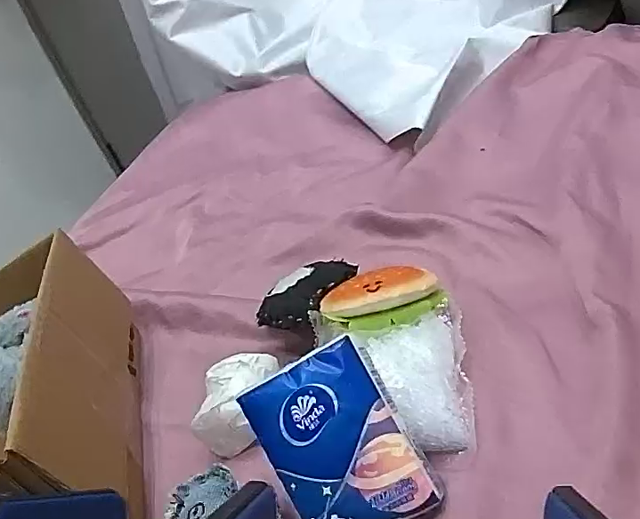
So how far is pixel <611, 420> from the tissue pack at <342, 452>?

Measured in 3D, the distance from pixel <611, 420> to the tissue pack at <342, 452> is 102mm.

How far off is pixel <349, 3> from pixel <474, 243>?

The straight-line distance between pixel <474, 243> and pixel <349, 3> is 430mm.

Depth reading at pixel <314, 241>?

The distance from the camera to pixel <314, 241> comes out to 421mm.

